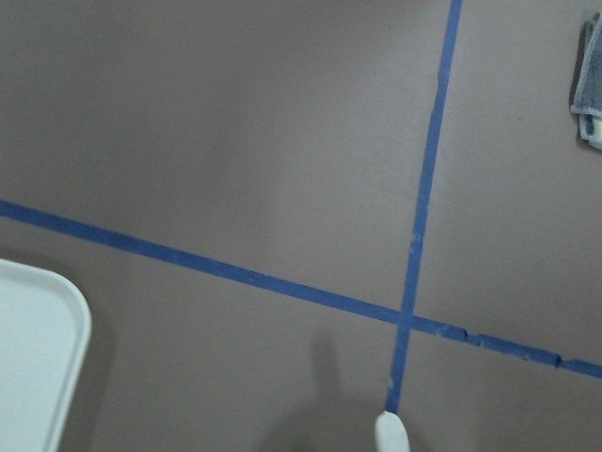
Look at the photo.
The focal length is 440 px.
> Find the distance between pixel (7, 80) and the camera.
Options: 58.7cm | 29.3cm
29.3cm
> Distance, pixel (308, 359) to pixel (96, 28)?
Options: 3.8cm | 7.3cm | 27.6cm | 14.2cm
27.6cm
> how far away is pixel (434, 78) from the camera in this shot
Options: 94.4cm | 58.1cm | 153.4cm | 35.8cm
35.8cm
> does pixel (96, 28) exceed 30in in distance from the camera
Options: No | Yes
No
